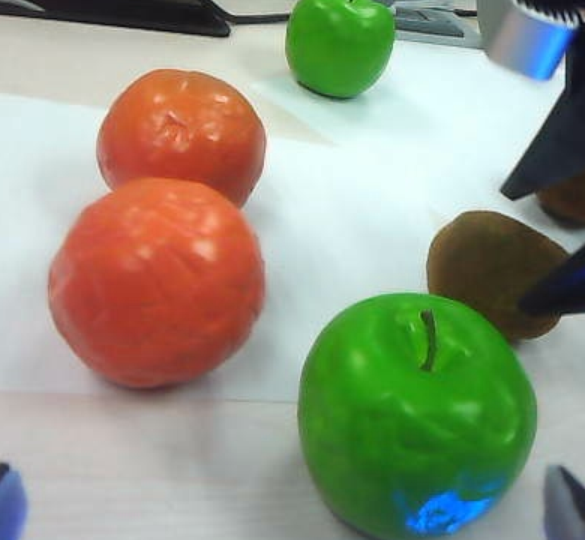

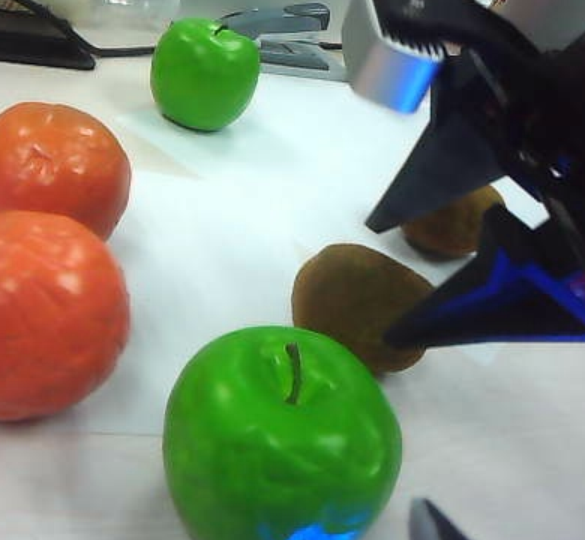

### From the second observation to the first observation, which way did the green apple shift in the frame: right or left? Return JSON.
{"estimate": "right"}

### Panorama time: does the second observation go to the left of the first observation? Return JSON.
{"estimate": "no"}

